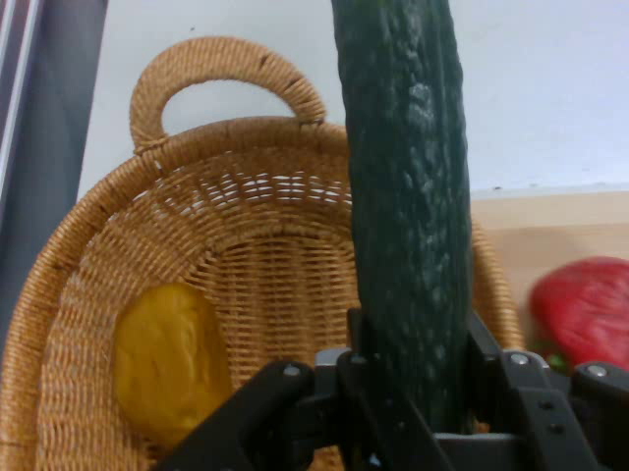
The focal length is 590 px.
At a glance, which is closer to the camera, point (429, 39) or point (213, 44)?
point (429, 39)

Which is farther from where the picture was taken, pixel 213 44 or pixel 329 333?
pixel 329 333

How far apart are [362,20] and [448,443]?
9.0 cm

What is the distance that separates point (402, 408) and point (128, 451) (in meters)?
0.270

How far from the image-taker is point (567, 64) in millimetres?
386

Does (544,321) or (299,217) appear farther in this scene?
(299,217)

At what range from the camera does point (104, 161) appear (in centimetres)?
43.0

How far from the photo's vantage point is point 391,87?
13.3 cm

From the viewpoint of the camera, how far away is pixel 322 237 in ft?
1.219

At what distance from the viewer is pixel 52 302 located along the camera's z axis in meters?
0.337

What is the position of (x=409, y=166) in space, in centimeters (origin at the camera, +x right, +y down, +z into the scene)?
(2.1, -1.6, 13.5)

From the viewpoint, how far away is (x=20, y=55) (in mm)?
454

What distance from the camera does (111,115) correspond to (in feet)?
1.450

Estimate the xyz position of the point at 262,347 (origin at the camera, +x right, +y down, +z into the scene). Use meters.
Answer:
(-0.031, 0.068, 0.355)

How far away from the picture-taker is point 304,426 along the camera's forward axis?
5.15 inches

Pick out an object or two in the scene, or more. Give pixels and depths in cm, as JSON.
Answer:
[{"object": "yellow fruit", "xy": [170, 359], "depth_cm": 31.2}]

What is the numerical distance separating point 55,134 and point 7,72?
0.182 feet
